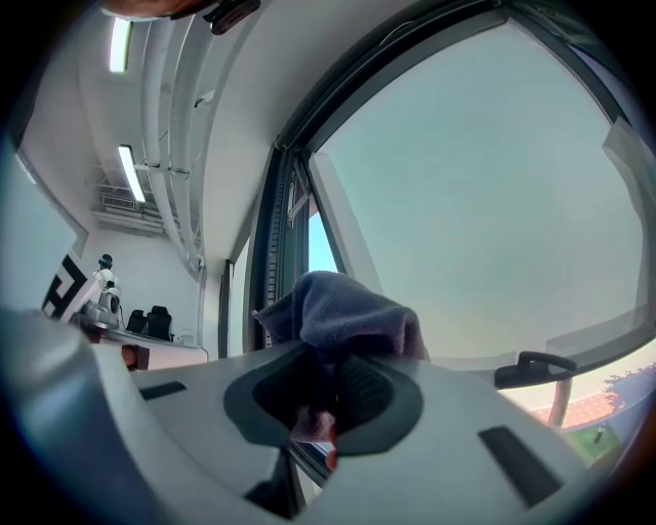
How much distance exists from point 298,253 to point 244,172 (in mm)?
581

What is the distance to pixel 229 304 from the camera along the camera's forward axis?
5.139 ft

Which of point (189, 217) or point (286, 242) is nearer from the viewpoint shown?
point (286, 242)

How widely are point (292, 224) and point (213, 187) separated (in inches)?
26.28

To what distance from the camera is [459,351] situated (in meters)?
0.258

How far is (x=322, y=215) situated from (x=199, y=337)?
3487mm

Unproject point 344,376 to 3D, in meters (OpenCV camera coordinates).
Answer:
(0.010, 0.076, 0.089)

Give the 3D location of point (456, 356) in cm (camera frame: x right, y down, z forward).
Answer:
(29.1, 21.6, 26.3)

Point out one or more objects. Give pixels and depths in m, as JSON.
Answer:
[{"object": "cloth", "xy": [339, 307], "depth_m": 0.100}]

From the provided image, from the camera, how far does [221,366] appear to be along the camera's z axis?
5.5cm

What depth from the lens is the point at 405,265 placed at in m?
0.341

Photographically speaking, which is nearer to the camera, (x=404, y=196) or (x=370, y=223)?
(x=404, y=196)

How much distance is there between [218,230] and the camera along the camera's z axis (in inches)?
42.38

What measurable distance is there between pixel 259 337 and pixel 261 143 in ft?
2.277

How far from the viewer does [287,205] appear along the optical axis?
1.261 feet

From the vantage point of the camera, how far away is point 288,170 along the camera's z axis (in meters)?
0.416

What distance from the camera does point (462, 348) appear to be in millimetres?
254
